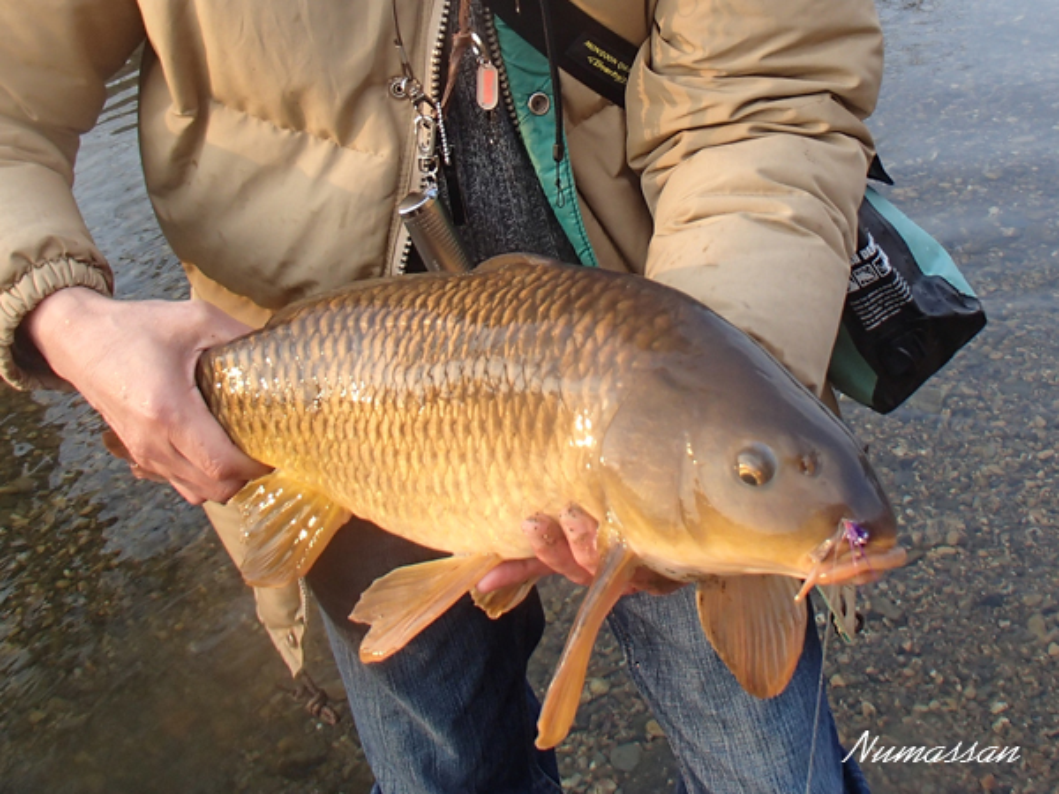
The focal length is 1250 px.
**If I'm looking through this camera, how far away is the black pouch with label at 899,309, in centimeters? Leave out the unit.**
79.9

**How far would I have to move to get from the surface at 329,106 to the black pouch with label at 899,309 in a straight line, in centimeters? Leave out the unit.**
38.0

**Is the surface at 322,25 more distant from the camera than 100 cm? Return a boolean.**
false

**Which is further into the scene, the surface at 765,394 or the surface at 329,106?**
surface at 329,106

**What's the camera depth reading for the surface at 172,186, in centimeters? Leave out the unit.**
79.3

